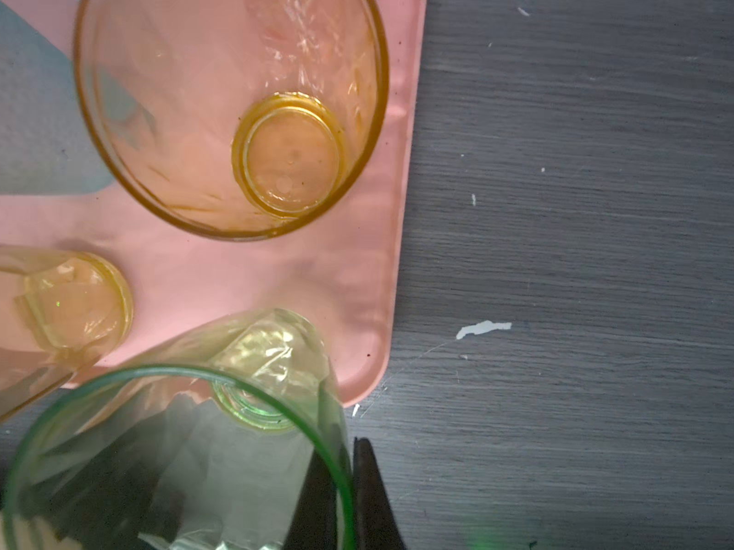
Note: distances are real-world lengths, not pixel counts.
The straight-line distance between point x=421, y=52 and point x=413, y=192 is 3 in.
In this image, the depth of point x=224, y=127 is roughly 7 in.
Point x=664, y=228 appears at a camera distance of 7 in.
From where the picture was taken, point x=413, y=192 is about 7 in away.
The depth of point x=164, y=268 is 7 in.
